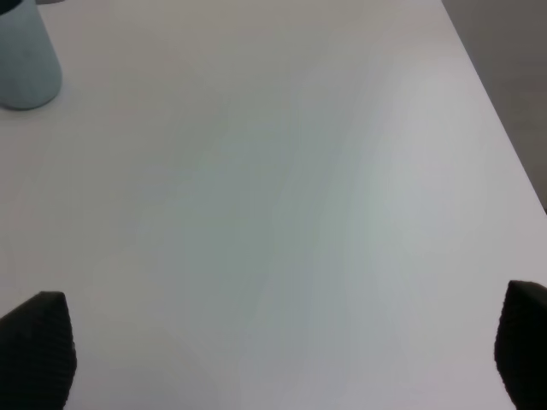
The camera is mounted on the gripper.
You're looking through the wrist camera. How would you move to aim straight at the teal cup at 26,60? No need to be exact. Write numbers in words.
Left eight inches and up one inch
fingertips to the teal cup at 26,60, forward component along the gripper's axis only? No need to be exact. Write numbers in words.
Fifteen inches
